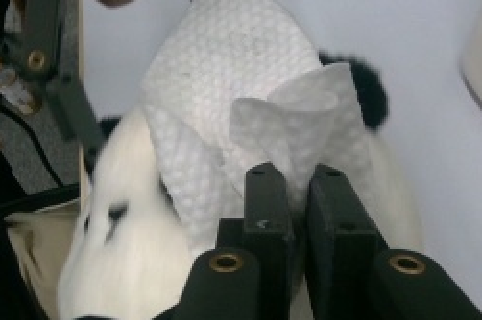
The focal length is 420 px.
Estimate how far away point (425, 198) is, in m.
0.27
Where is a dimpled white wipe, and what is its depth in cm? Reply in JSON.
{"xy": [248, 106], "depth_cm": 10.8}
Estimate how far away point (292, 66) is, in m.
0.14
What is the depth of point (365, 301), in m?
0.07
